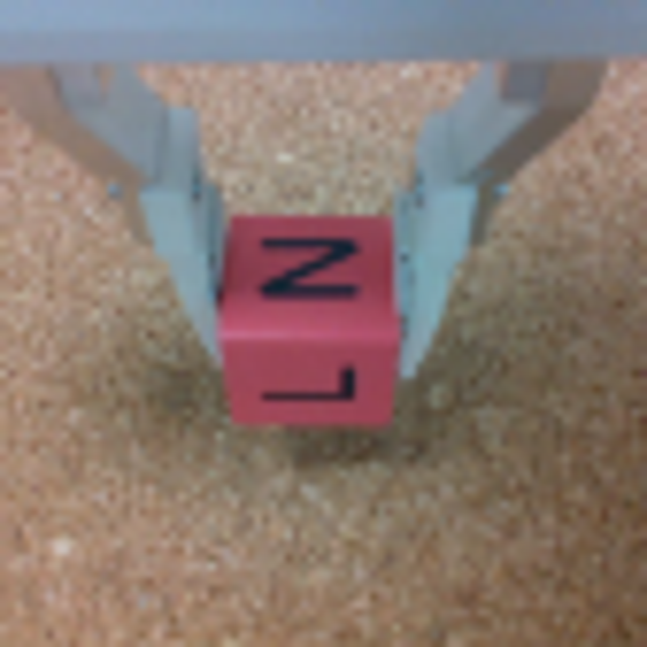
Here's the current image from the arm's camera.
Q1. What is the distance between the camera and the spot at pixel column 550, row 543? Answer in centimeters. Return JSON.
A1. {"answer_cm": 19.0}

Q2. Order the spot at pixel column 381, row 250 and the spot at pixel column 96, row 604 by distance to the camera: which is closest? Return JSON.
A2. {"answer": "spot at pixel column 381, row 250"}

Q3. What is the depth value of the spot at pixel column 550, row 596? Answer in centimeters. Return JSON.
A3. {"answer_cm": 18.4}

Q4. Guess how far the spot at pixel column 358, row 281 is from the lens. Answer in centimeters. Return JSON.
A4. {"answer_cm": 16.3}

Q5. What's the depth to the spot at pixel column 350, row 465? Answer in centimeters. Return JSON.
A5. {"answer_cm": 20.6}

